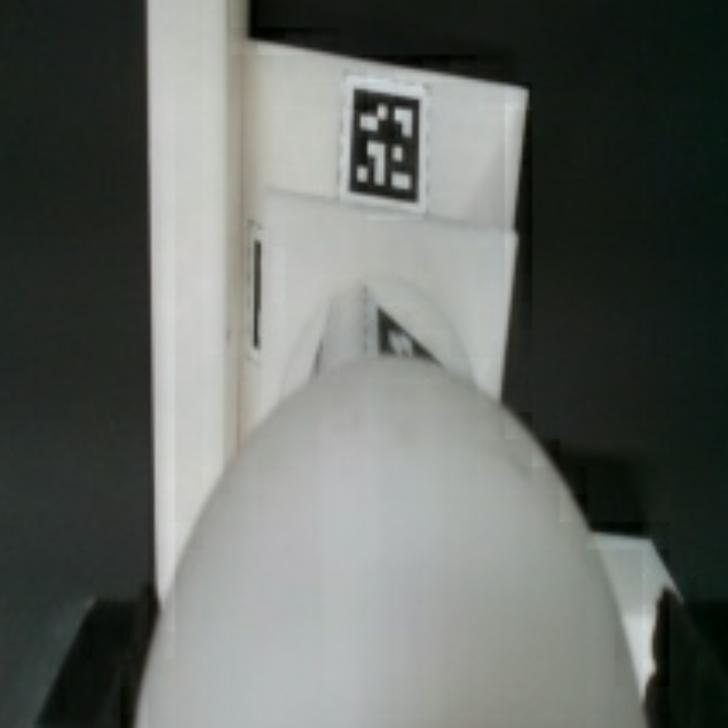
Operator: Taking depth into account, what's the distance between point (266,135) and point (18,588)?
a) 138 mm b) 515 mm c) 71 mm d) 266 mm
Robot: a
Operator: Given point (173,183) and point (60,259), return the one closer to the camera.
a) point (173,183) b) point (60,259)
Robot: a
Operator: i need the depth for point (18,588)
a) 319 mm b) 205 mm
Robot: b
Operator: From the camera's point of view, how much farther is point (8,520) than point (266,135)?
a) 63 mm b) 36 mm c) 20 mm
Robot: b
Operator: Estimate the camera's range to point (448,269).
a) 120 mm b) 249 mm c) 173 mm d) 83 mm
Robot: a
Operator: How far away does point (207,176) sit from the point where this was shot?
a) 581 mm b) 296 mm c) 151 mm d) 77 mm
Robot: c
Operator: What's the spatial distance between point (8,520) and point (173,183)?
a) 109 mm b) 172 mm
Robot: a
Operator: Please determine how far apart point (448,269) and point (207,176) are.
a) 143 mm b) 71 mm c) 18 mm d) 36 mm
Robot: b
